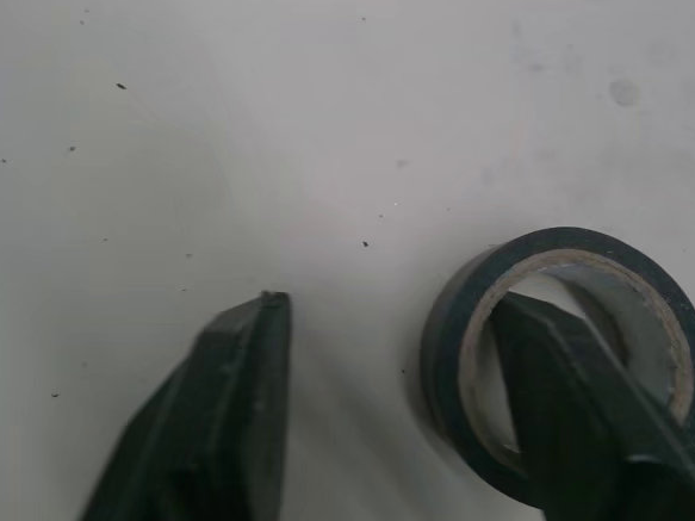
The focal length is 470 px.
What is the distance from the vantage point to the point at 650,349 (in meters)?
0.097

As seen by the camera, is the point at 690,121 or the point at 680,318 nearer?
the point at 680,318

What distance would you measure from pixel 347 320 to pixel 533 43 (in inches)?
3.35

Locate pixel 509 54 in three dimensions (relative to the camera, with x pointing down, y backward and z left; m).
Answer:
(-0.052, -0.117, -0.041)

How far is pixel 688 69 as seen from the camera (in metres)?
0.119

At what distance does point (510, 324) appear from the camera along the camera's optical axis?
3.51 inches

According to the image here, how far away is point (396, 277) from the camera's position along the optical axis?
104mm

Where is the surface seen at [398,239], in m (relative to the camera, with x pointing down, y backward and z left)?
(-0.005, -0.106, -0.011)

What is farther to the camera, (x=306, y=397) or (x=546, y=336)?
(x=306, y=397)

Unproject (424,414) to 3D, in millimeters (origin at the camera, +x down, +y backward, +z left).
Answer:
(32, -98, -16)

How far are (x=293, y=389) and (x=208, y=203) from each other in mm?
45

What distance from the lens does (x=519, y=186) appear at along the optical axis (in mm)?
109

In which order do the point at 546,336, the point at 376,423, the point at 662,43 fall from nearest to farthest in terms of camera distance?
1. the point at 546,336
2. the point at 376,423
3. the point at 662,43

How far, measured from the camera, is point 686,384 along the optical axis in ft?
0.290

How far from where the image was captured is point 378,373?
0.327 feet

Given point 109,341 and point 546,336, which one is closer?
point 546,336

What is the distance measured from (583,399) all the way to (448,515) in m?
0.048

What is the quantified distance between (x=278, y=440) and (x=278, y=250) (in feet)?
0.129

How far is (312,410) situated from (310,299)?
0.076ft

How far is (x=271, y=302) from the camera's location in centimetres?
9.6

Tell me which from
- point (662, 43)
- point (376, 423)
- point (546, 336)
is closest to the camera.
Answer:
point (546, 336)

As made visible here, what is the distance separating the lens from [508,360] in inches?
3.54

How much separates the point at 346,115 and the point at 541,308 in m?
0.062
